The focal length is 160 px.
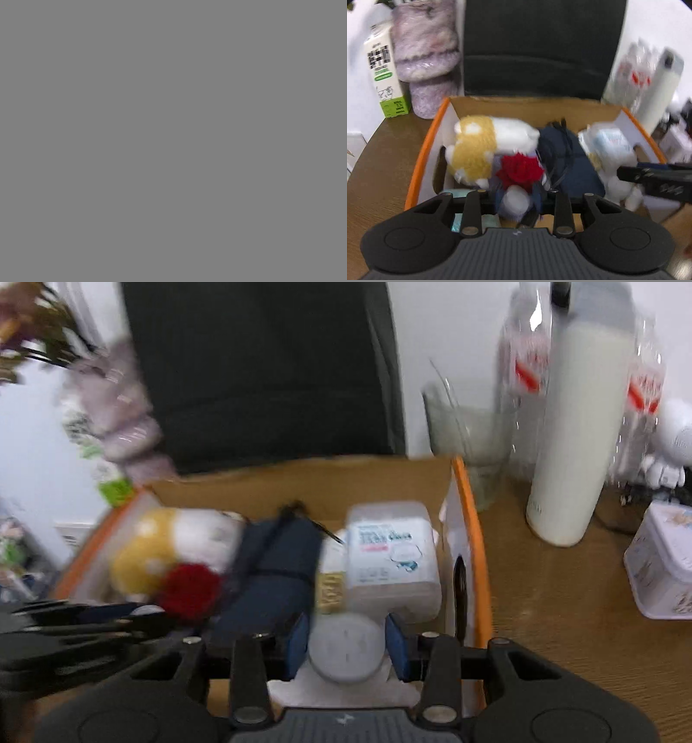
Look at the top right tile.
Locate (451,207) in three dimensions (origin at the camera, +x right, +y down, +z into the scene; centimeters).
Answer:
(-4.0, 3.8, 8.5)

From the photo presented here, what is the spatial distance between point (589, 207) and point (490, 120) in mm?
171

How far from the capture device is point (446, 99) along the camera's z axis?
21.6 centimetres

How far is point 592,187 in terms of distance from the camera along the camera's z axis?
184 mm

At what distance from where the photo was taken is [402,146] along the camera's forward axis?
0.780 ft

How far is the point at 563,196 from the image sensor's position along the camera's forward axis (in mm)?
93

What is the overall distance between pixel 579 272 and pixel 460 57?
312 millimetres

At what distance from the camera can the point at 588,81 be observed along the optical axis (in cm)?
24.4

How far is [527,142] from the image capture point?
21.2 cm

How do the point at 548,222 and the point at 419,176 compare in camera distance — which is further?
the point at 548,222

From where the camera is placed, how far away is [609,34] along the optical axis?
179 mm

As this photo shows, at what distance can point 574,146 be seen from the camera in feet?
0.749

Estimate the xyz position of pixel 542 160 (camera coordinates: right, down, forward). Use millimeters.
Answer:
(34, 22, 219)

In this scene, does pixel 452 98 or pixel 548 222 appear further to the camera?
pixel 452 98

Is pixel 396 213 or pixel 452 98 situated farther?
pixel 452 98

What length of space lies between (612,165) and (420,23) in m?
0.364

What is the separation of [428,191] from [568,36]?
0.274 metres

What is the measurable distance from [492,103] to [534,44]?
0.376 feet

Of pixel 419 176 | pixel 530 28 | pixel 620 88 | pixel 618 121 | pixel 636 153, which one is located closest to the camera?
pixel 419 176

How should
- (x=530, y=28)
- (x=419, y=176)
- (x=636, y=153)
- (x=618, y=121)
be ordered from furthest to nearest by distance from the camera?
(x=618, y=121) > (x=636, y=153) > (x=530, y=28) > (x=419, y=176)

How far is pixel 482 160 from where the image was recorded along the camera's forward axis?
0.584 feet

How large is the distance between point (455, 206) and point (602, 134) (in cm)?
23.3

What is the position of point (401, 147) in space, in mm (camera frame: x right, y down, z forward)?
(-211, 5, 235)
